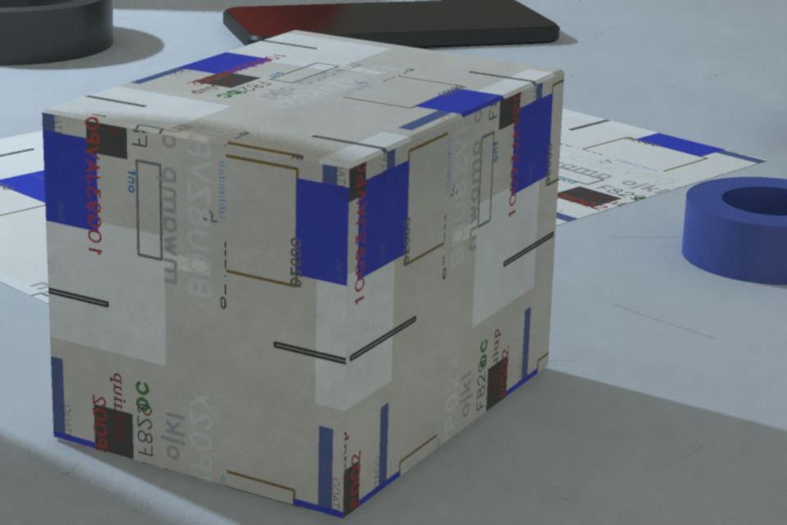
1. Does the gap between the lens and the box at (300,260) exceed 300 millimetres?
yes
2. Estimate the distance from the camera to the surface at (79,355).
451 millimetres
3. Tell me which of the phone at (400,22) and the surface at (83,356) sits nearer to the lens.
the surface at (83,356)
